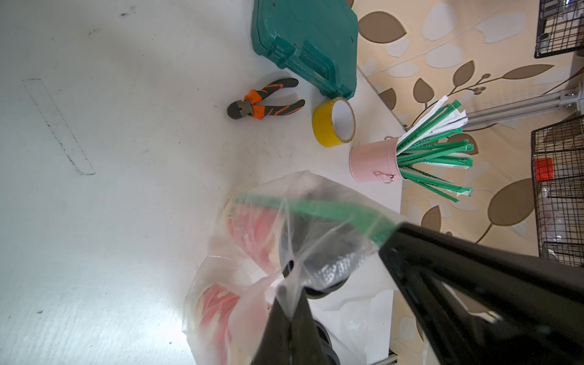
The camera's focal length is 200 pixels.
Question: The spot at pixel column 118, row 97 closer than the spot at pixel column 528, row 167? (yes/no)
Answer: Yes

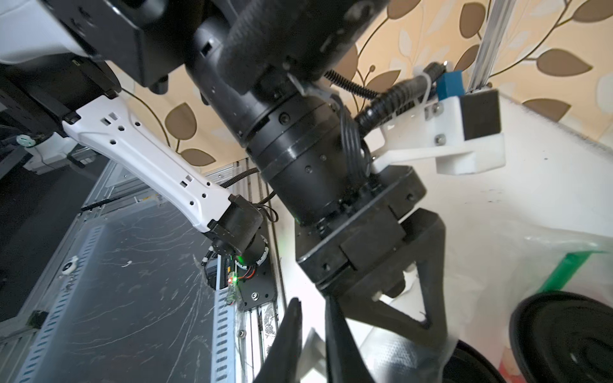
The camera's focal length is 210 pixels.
Question: The spot at pixel column 157, row 168 closer than the spot at pixel column 237, row 359? (yes/no)
Answer: Yes

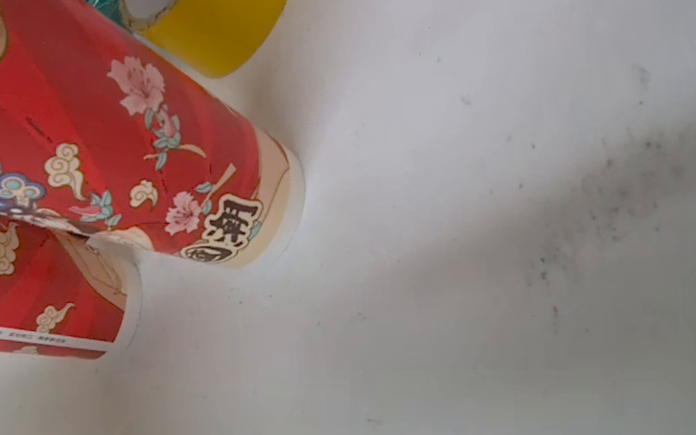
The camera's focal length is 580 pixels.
Question: The spot at pixel column 368, row 277 closer than the spot at pixel column 670, row 378? (yes/no)
Answer: No

